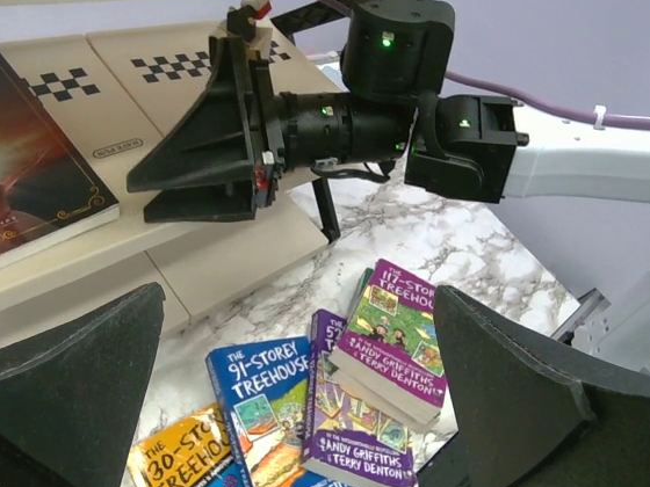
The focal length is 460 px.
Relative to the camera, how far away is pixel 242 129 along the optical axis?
0.295 metres

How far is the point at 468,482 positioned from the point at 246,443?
0.293 m

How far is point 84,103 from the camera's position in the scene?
38.8 centimetres

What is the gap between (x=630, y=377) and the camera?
0.251 ft

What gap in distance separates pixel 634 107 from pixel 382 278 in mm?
476

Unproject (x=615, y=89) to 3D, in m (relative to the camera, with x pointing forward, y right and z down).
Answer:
(0.699, 0.450, -0.238)

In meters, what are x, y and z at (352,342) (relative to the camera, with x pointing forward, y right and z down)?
(0.510, 0.030, 0.111)

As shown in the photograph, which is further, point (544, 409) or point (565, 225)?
point (565, 225)

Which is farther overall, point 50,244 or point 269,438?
point 269,438

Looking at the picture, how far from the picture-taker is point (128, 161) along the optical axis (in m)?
0.367

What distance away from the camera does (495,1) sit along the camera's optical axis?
2.556 ft

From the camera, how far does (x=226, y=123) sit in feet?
0.977

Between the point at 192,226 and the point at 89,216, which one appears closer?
the point at 89,216

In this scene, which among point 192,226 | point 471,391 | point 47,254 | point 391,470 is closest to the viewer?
point 471,391

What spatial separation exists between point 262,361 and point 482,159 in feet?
1.051

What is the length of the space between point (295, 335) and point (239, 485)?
19.1cm

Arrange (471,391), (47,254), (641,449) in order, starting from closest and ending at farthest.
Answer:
(641,449) → (471,391) → (47,254)

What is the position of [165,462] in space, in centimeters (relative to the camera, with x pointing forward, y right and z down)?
(43.7, -15.5, 21.2)

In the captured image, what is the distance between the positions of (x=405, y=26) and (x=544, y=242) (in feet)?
2.369

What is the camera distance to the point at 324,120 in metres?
0.324

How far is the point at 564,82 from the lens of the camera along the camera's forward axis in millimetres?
746

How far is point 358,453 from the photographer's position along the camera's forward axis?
475mm

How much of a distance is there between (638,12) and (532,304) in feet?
1.523
